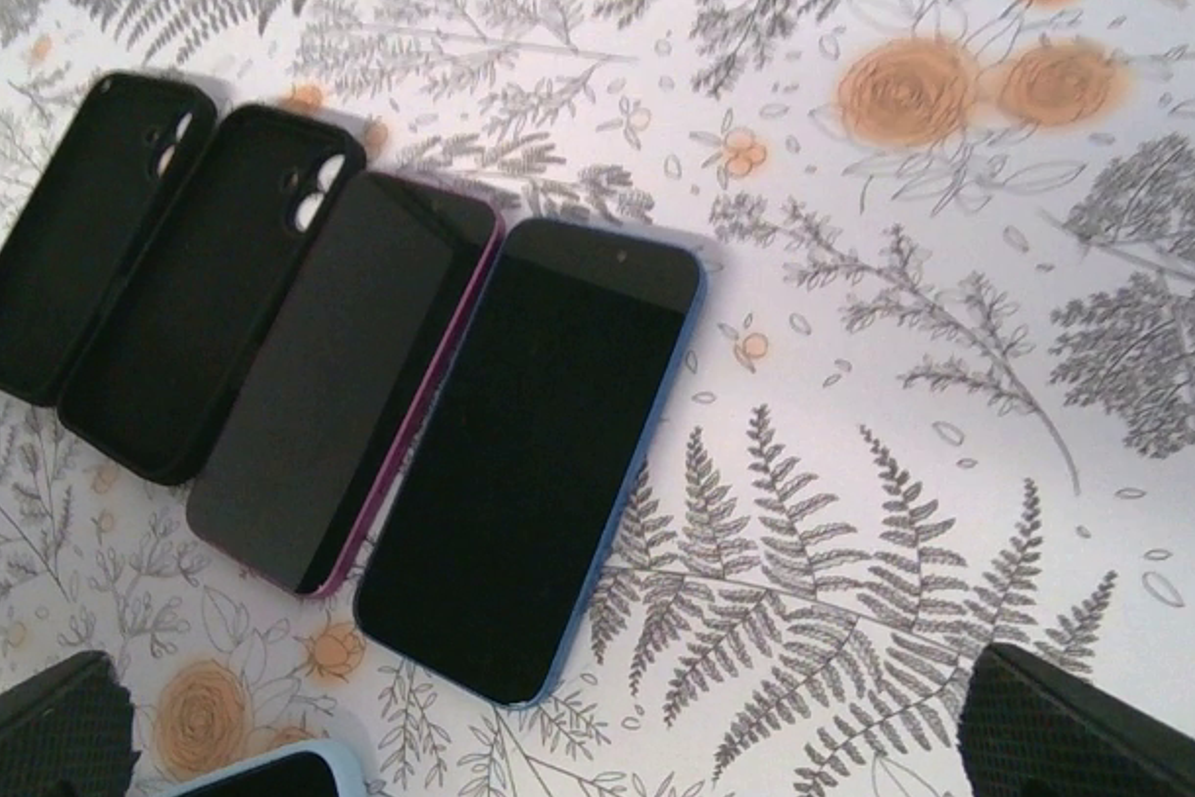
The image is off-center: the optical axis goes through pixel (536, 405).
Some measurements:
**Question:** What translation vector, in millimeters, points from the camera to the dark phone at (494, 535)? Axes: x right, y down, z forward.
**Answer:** [-13, 39, 254]

